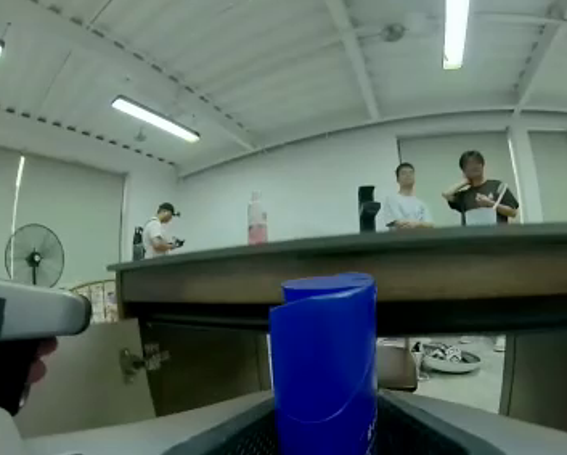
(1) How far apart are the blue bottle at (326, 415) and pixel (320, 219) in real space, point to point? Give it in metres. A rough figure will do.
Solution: 3.3 meters
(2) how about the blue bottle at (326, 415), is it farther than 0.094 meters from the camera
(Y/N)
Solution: N
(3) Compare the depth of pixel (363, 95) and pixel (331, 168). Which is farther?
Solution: pixel (331, 168)
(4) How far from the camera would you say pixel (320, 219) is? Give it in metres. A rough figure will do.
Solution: 3.3 meters
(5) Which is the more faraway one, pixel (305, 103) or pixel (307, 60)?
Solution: pixel (305, 103)
